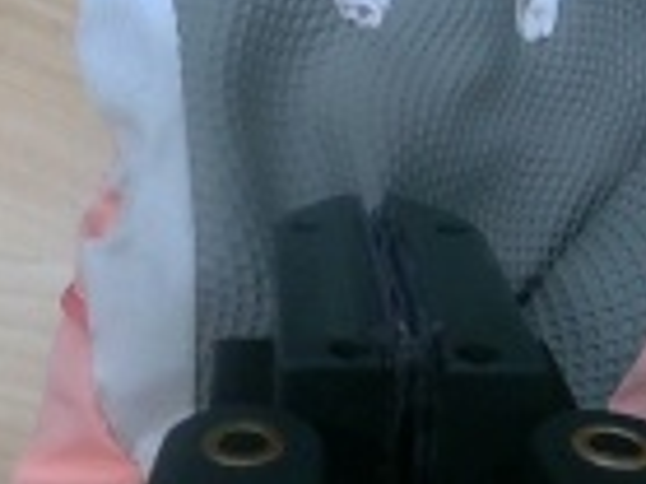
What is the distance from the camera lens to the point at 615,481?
0.069 m

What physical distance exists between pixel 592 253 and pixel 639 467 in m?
0.047

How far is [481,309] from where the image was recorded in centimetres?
8.6

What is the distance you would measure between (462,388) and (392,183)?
4.7 centimetres

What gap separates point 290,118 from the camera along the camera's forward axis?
11.9 centimetres

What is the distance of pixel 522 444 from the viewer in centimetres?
7.8

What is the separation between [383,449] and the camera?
0.262 ft

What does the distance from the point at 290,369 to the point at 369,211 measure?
0.144 ft

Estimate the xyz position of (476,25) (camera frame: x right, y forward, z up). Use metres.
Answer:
(0.018, 0.122, 0.026)

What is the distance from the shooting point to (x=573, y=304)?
0.364ft

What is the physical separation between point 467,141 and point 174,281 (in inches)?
1.55

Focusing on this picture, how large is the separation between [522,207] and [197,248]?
0.041 metres

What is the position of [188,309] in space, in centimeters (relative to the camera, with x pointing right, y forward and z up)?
(-1.5, 11.2, -0.8)

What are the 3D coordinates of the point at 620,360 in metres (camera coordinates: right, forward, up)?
(0.032, 0.111, -0.013)

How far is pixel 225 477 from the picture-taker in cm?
6.8

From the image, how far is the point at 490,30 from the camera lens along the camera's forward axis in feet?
0.401

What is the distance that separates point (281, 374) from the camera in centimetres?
7.8
